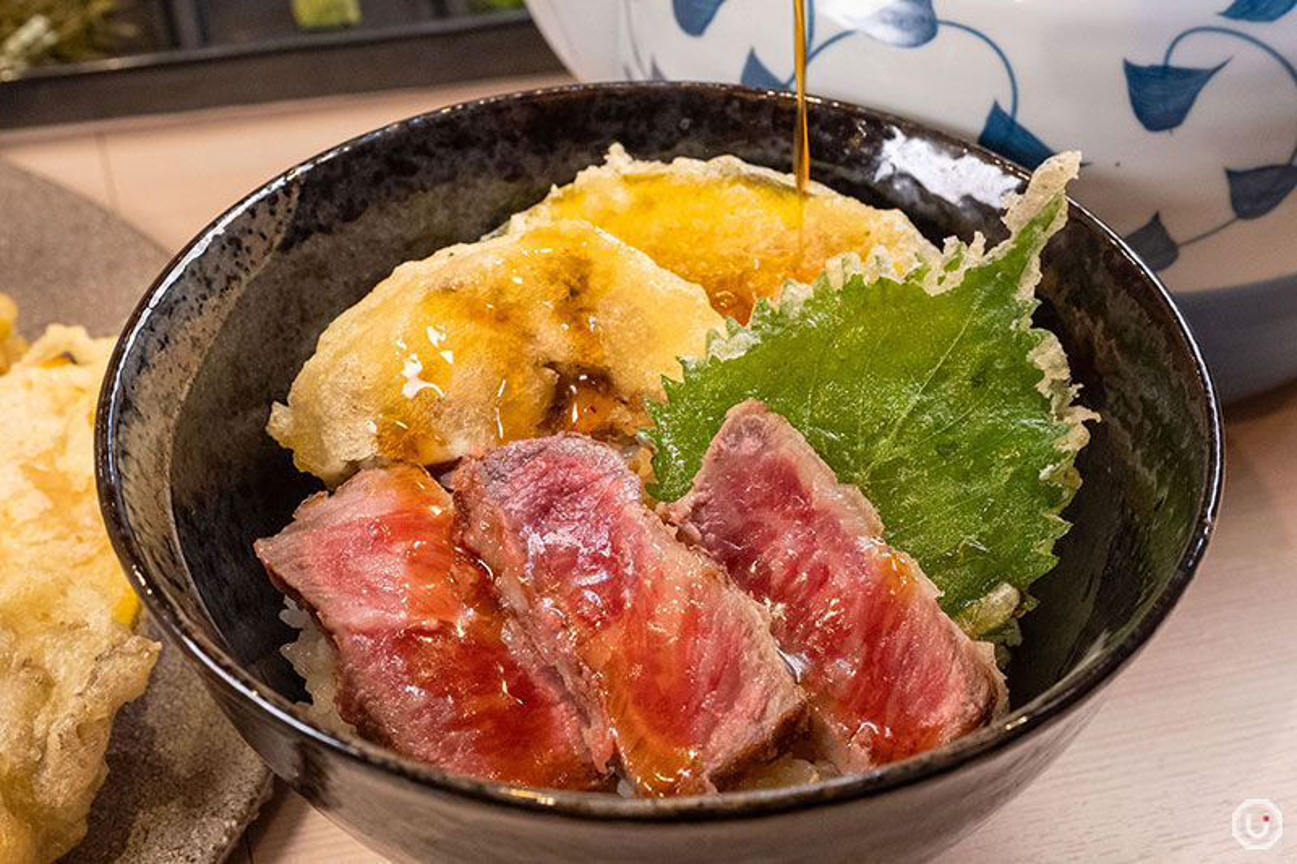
Q: What is the longest measurement of the bowl rim at x=613, y=803? In inches, please. Leave out the unit.
A: 5.4
Q: Along the viewing direction, how far away is the green shiso leaf at x=915, y=404? In inches, please. Leave out the unit.
A: 11.6
Q: Judging by the image, how wide do you think the green shiso leaf at x=915, y=404 is? In inches, please. Leave out the unit.
A: 2.5
Q: Tell me the distance between the camera and the bowl rim at x=613, y=803. In inches, please. Leave out the unit.
A: 9.0
